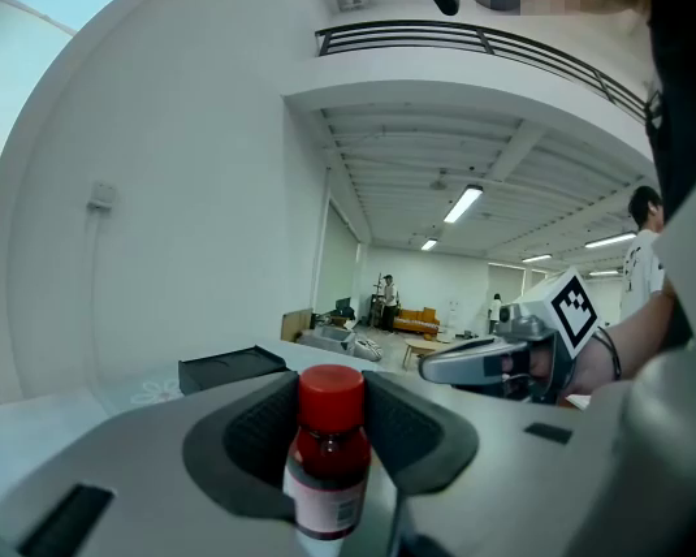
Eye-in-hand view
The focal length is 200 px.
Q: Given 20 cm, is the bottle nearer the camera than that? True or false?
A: True
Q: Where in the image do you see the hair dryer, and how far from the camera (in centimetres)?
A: This photo doesn't show any hair dryer.
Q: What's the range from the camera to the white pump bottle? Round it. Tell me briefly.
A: I don't see the white pump bottle anywhere in the frame.
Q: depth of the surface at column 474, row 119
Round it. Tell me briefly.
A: The range from the camera to the surface at column 474, row 119 is 129 cm.
